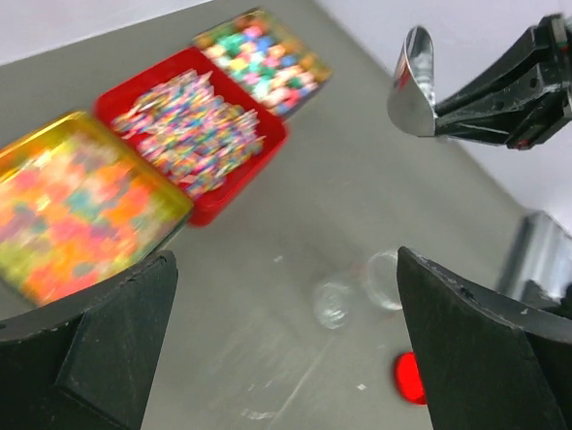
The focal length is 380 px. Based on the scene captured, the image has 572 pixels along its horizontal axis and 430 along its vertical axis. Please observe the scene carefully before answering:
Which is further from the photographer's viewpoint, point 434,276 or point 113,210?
point 113,210

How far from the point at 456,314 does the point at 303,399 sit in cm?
38.1

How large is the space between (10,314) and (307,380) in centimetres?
31.3

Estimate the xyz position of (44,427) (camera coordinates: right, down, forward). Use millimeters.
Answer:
(-47, 41, 73)

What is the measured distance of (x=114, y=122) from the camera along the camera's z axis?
18.35 inches

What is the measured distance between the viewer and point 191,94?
516 millimetres

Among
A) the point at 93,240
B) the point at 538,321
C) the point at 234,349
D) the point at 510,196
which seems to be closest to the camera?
the point at 538,321

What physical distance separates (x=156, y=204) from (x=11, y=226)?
5.62 inches

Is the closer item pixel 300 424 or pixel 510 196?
pixel 300 424

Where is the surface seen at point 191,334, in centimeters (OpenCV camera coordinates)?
(-10.2, 12.8, 40.8)

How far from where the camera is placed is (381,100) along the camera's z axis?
74.5 centimetres

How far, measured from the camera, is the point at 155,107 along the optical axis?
1.613ft

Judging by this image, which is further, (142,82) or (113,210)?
(142,82)

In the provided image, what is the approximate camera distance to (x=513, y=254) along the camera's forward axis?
712 mm

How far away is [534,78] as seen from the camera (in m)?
0.273

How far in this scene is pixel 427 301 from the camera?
0.117 meters

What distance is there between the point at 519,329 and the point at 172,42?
2.037 ft

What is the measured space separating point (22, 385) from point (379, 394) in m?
0.479

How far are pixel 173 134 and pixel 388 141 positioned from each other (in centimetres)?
39.7

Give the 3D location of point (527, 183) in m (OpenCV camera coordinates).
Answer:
(0.515, -0.066, 0.803)

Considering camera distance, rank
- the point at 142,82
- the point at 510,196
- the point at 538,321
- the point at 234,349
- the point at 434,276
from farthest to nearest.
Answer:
1. the point at 510,196
2. the point at 142,82
3. the point at 234,349
4. the point at 434,276
5. the point at 538,321

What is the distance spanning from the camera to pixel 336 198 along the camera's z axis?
1.910 feet

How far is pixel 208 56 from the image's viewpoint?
525mm
